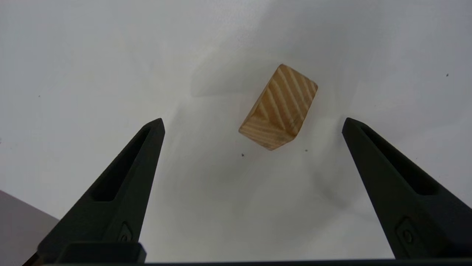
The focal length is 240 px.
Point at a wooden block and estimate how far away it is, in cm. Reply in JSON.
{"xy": [273, 123], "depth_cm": 11.9}
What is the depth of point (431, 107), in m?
0.126
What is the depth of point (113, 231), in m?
0.067
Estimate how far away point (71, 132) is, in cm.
16.8
